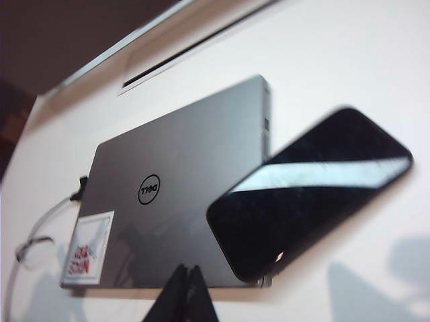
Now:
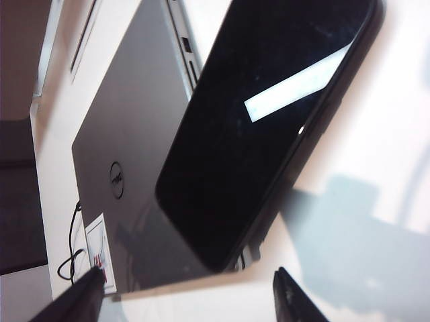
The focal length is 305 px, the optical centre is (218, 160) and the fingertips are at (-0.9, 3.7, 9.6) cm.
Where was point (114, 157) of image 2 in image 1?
[155, 170]
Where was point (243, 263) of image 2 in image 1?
[262, 283]
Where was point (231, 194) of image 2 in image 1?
[278, 231]
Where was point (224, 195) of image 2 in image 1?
[272, 230]
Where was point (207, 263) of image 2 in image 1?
[239, 273]
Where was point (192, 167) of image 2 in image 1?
[250, 204]
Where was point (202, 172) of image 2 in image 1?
[258, 210]
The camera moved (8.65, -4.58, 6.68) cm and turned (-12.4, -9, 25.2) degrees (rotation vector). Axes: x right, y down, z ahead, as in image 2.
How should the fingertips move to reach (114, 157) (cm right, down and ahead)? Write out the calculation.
Match in image 1: (155, 170)
Lens distortion: small
Without the rotation = (155, 170) rotated by (12.4, 9, -25.2) degrees = (198, 121)
Disparity in x = 198 - 114 = 84 px
Pixels from centre = 198 - 218 = -20 px
Depth = (focal length · move right - pixels from centre · move ahead) / disparity = (305 · 8.65 - (-20) · 6.68) / 84 = (2638.25 - (-133.6)) / 84 = 2771.85 / 84 = 33.0 cm
Right of the camera = (x - centre x) · depth / focal length = (114 - 218) · 33.0 / 305 = -11.3 cm
Down from the camera = (y - centre y) · depth / focal length = (157 - 160) · 33.0 / 305 = -0.3 cm
From the fingertips = (right, down, depth) - fingertips = (-11.3, -0.3, 33.0) - (-0.9, 3.7, 9.6) = (-10.4, -4.0, 23.4) cm
Would closing now pinch that exact spot? no
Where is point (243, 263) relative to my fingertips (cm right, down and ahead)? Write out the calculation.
Match in image 1: (262, 283)
Lens distortion: small
Without the rotation = (262, 283) rotated by (12.4, 9, -25.2) degrees = (342, 177)
Disparity in x = 342 - 243 = 99 px
Pixels from centre = 342 - 218 = 124 px
Depth = (focal length · move right - pixels from centre · move ahead) / disparity = (305 · 8.65 - 124 · 6.68) / 99 = (2638.25 - 828.32) / 99 = 1809.93 / 99 = 18.3 cm
Right of the camera = (x - centre x) · depth / focal length = (243 - 218) · 18.3 / 305 = 1.5 cm
Down from the camera = (y - centre y) · depth / focal length = (263 - 160) · 18.3 / 305 = 6.2 cm
From the fingertips = (right, down, depth) - fingertips = (1.5, 6.2, 18.3) - (-0.9, 3.7, 9.6) = (2.4, 2.5, 8.7) cm
Would closing now pinch that exact spot? no
